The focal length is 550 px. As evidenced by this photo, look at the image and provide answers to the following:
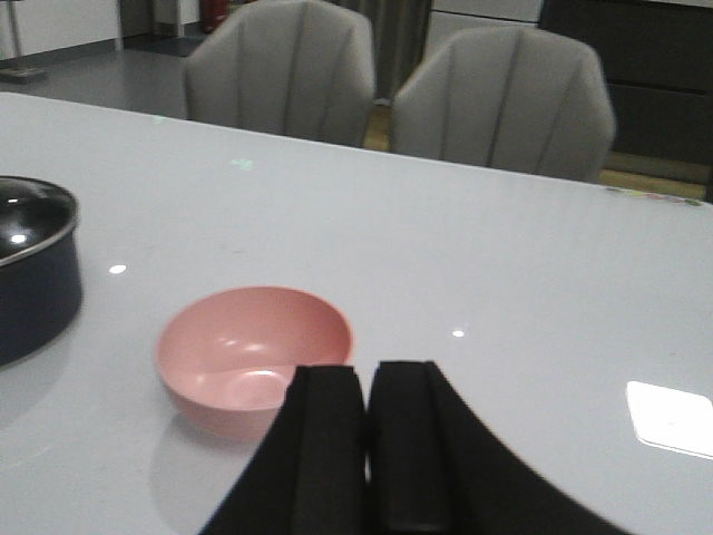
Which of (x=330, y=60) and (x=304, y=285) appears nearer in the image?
(x=304, y=285)

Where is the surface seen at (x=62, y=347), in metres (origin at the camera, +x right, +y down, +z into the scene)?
(-0.231, 0.074, 0.440)

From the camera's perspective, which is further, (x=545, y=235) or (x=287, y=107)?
(x=287, y=107)

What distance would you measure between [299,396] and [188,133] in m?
0.892

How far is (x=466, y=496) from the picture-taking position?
0.240 feet

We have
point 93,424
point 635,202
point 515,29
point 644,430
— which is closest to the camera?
point 93,424

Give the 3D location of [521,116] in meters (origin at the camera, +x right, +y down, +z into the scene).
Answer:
(0.386, -0.316, 1.263)

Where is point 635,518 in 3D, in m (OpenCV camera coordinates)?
(0.177, 0.166, 0.346)

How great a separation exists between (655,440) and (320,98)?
1147mm

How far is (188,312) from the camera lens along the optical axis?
1.314 ft

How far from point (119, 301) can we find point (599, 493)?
0.413 m

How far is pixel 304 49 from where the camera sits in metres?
1.383

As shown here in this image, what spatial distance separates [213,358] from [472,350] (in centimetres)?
22.0

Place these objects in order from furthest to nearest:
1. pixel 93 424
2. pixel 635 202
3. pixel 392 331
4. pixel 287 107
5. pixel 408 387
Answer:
1. pixel 287 107
2. pixel 635 202
3. pixel 392 331
4. pixel 93 424
5. pixel 408 387

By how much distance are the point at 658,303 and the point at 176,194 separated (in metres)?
0.576

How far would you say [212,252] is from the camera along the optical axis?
1.936 ft

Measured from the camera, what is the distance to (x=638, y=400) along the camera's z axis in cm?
44.3

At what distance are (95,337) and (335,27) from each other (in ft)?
3.585

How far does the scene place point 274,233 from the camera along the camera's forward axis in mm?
640

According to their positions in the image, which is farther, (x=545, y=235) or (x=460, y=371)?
(x=545, y=235)

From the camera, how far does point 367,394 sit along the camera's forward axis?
41.5 cm

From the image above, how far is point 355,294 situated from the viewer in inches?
21.32

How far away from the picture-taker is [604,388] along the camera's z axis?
452 millimetres
